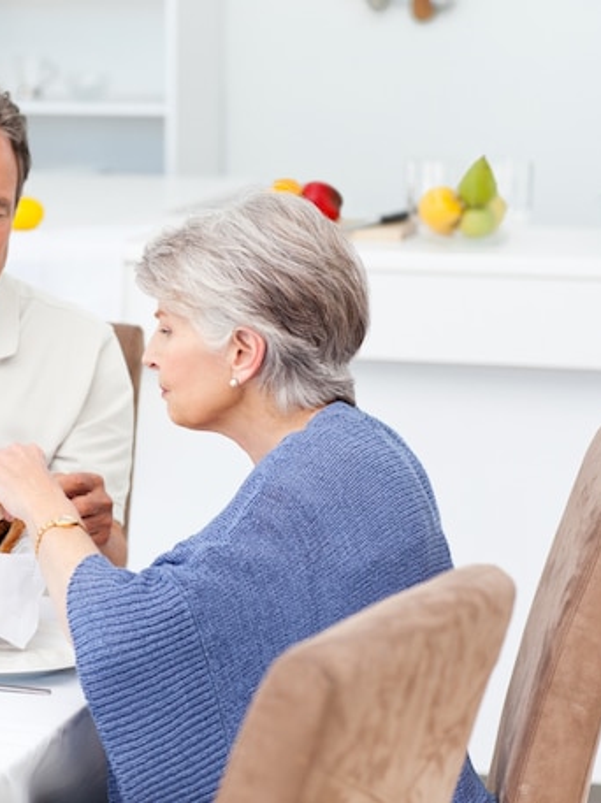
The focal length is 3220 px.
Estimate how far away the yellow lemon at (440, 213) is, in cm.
486.3
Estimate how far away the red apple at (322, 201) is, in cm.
502.9
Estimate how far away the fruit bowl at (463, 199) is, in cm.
487.9
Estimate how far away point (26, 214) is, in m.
4.813
